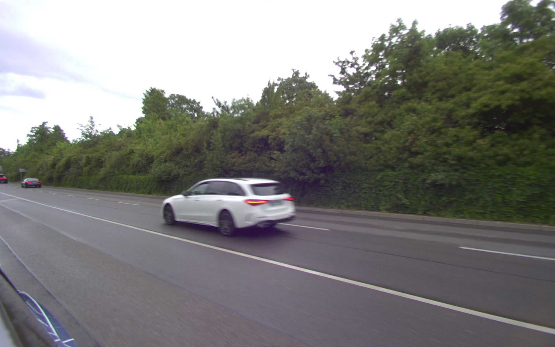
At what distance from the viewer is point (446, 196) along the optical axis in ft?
31.0

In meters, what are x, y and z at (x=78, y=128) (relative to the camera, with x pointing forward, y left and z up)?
(39.73, 26.85, 5.90)

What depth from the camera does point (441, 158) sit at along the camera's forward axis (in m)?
10.0

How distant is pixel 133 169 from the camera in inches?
1050

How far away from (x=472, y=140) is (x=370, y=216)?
409 centimetres

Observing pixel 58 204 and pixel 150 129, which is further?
pixel 150 129

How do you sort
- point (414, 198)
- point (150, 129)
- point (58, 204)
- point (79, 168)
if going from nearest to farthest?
point (414, 198)
point (58, 204)
point (150, 129)
point (79, 168)

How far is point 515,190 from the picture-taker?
8.39 m

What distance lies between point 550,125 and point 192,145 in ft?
58.1

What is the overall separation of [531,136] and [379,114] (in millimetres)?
5125

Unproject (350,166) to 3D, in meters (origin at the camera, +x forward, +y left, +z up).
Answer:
(12.22, -3.27, 0.23)

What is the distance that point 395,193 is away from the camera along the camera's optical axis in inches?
413

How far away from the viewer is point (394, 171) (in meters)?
10.8

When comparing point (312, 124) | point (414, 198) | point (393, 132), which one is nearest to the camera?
point (414, 198)

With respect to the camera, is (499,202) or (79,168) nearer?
(499,202)

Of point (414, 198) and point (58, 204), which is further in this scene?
point (58, 204)

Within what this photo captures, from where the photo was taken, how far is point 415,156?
10423mm

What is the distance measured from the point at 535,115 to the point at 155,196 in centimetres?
2119

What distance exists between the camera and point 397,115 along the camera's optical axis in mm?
12213

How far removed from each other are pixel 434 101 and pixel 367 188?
4.18 m

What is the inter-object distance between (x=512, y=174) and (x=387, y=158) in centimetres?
381

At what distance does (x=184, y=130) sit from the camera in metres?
23.8

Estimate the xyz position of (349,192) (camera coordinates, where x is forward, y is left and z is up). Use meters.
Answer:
(11.79, -3.11, -0.80)
